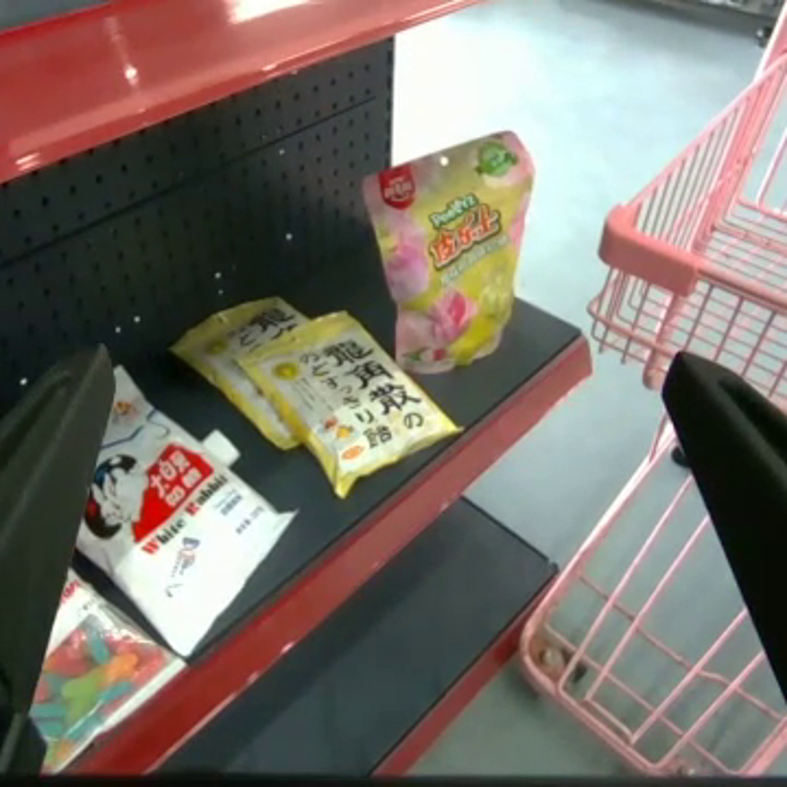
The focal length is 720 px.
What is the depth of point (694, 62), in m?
2.503
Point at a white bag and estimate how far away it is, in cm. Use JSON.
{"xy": [182, 527], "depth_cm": 53.4}
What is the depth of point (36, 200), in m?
0.566
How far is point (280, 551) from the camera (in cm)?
55.7
